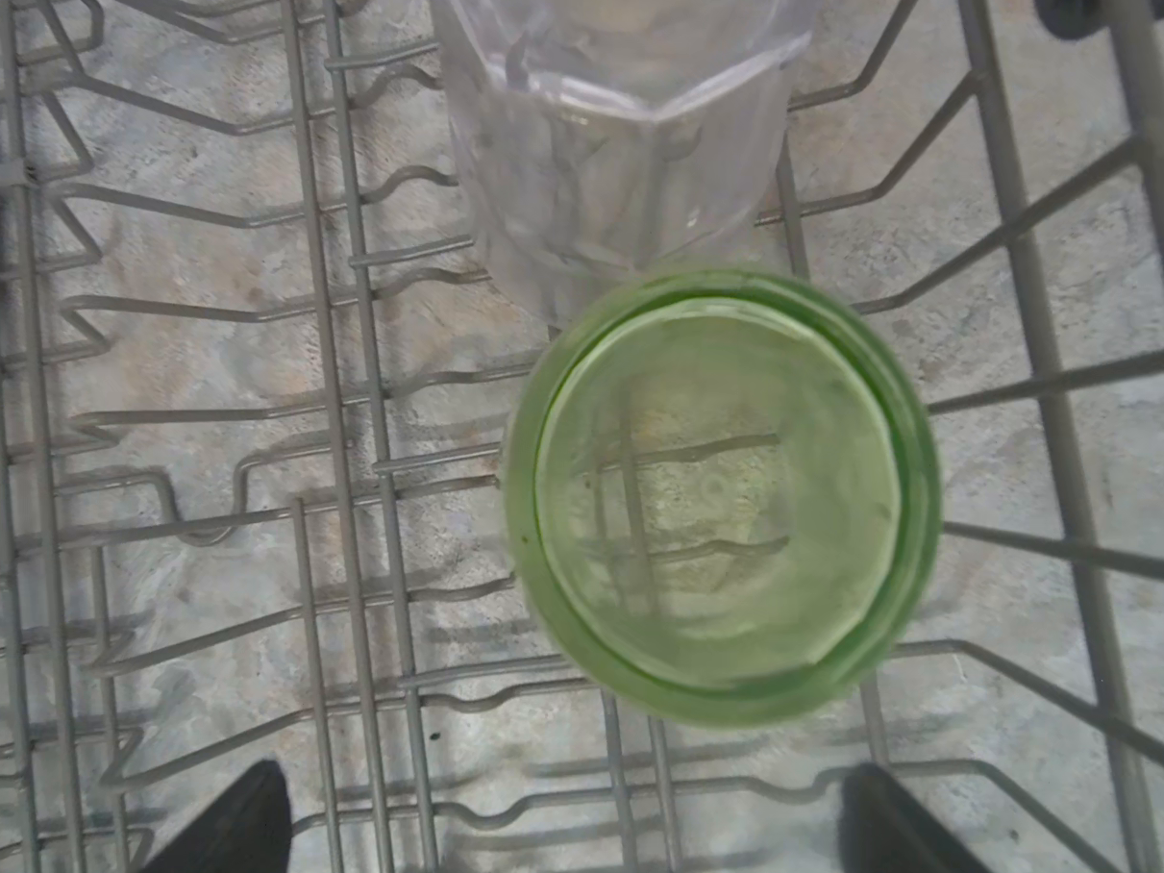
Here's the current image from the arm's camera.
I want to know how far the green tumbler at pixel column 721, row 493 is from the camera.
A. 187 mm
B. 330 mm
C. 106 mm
A

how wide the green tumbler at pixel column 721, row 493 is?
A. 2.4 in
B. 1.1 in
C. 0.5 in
A

